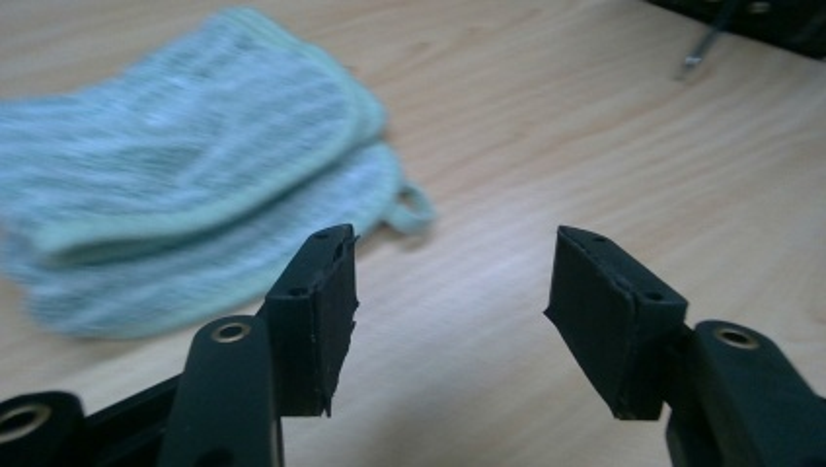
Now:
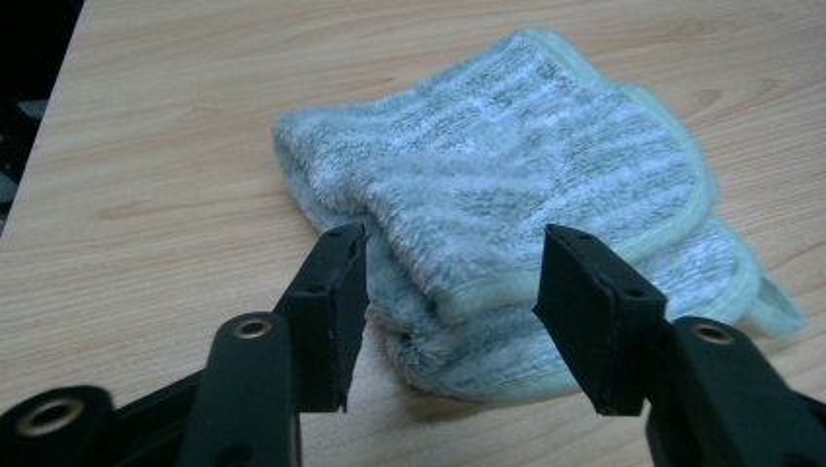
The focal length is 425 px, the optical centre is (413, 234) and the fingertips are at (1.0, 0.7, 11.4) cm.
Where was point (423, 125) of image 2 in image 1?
[114, 107]
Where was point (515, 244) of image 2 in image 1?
[163, 193]
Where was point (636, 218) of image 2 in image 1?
[282, 155]
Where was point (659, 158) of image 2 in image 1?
[316, 101]
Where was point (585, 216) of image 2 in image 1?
[236, 160]
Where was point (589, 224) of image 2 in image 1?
[238, 166]
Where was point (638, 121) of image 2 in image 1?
[305, 73]
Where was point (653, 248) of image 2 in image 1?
[298, 177]
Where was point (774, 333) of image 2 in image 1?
[407, 231]
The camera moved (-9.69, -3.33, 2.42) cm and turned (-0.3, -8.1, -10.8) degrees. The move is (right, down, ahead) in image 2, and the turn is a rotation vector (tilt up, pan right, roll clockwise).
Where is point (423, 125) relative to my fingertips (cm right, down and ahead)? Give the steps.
Same point in image 1: (114, 107)
Lens distortion: small
Without the rotation = (114, 107) rotated by (0.3, 8.1, 10.8) degrees = (222, 70)
Disparity in x = 222 − 423 = -201 px
Pixels from centre = 222 − 413 = -191 px
Depth = (focal length × move right − pixels from centre × move ahead) ÷ disparity = (425 × (-9.69) − (-191) × 2.42) ÷ (-201) = (-4118.25 − (-462.22)) ÷ (-201) = -3656.03 ÷ (-201) = 18.2 cm
Right of the camera = (x − centre x) × depth ÷ focal length = (423 − 413) × 18.2 ÷ 425 = 0.4 cm
Down from the camera = (y − centre y) × depth ÷ focal length = (125 − 234) × 18.2 ÷ 425 = -4.7 cm
Offset = (right, down, depth) − fingertips = (0.4, -4.7, 18.2) − (1.0, 0.7, 11.4) = (-0.6, -5.4, 6.8) cm
Between the fingers? no
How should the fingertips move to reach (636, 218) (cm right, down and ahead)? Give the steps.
Same point in image 1: (282, 155)
Lens distortion: small
Without the rotation = (282, 155) rotated by (0.3, 8.1, 10.8) degrees = (362, 138)
Disparity in x = 362 − 636 = -274 px
Pixels from centre = 362 − 413 = -51 px
Depth = (focal length × move right − pixels from centre × move ahead) ÷ disparity = (425 × (-9.69) − (-51) × 2.42) ÷ (-274) = (-4118.25 − (-123.42)) ÷ (-274) = -3994.83 ÷ (-274) = 14.6 cm
Right of the camera = (x − centre x) × depth ÷ focal length = (636 − 413) × 14.6 ÷ 425 = 7.7 cm
Down from the camera = (y − centre y) × depth ÷ focal length = (218 − 234) × 14.6 ÷ 425 = -0.5 cm
Offset = (right, down, depth) − fingertips = (7.7, -0.5, 14.6) − (1.0, 0.7, 11.4) = (6.7, -1.2, 3.2) cm
Between the fingers? no
